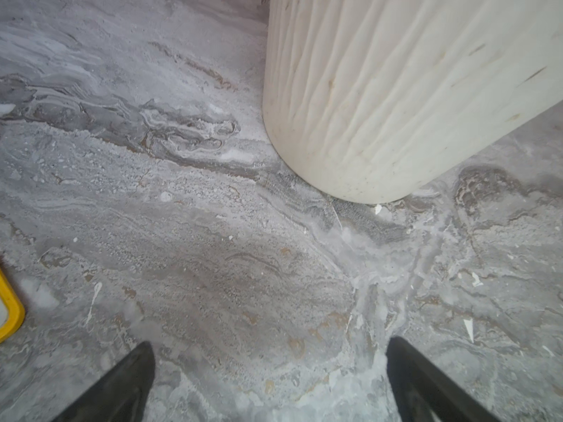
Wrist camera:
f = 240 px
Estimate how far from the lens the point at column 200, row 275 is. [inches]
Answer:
7.7 in
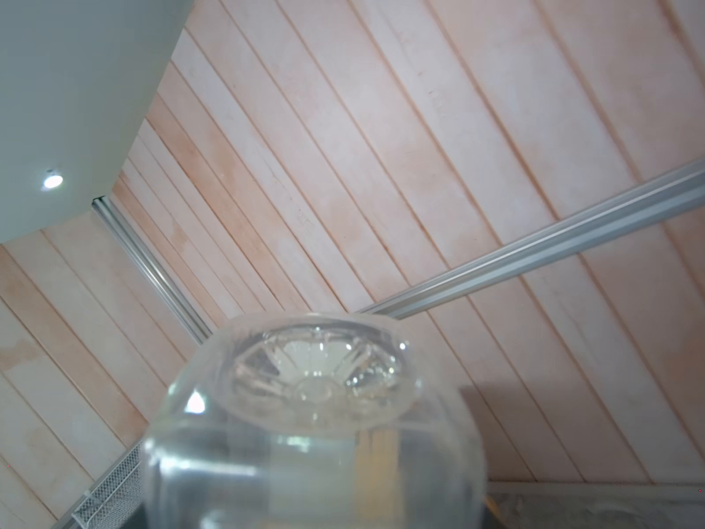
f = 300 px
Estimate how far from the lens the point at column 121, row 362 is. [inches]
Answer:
24.1 in
